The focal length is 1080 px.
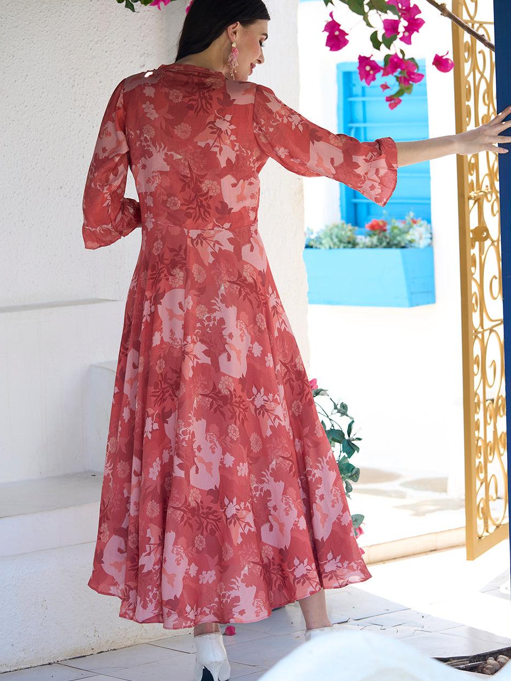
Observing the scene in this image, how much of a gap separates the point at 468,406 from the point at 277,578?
156 centimetres

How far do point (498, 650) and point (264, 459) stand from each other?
0.81 metres

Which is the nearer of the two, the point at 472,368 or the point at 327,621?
the point at 327,621

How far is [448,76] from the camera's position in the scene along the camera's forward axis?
5821 millimetres

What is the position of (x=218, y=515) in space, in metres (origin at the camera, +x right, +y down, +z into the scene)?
(-0.09, 0.45, 2.75)

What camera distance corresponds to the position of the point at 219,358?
274 cm

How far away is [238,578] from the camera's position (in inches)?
107

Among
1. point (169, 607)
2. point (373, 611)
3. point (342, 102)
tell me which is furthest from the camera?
point (342, 102)

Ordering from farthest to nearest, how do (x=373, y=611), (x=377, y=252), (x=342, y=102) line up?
(x=342, y=102), (x=377, y=252), (x=373, y=611)

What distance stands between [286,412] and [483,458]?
1.64 metres

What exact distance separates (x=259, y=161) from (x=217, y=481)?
0.83 meters

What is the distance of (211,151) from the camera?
271cm

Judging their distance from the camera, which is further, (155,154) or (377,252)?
(377,252)

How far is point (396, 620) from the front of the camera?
358 centimetres

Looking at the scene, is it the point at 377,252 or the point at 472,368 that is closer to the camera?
the point at 472,368

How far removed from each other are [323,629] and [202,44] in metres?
1.57

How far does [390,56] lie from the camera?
2.42 metres

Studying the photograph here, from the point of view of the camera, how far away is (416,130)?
8.02 meters

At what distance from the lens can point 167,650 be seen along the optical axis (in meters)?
3.35

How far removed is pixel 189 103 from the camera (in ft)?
8.88

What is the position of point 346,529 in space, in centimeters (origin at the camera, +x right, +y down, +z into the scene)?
(24, 50, 286)

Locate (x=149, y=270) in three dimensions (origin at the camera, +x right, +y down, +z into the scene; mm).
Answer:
(-277, -182, 2822)

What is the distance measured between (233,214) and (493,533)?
208 cm
